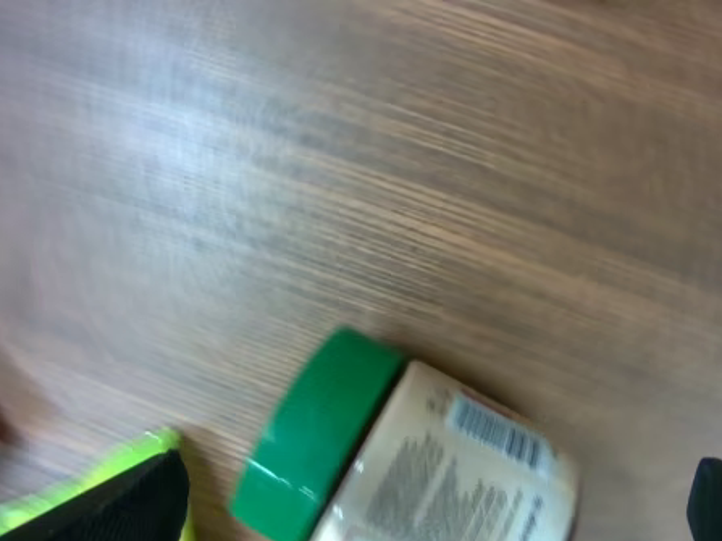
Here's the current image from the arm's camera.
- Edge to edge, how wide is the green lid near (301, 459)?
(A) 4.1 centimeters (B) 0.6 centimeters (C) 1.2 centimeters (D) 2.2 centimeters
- (D) 2.2 centimeters
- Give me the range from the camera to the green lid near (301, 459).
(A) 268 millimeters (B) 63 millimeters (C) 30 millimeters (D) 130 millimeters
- (D) 130 millimeters
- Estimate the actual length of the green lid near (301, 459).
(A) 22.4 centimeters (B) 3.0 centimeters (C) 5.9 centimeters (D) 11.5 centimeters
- (C) 5.9 centimeters
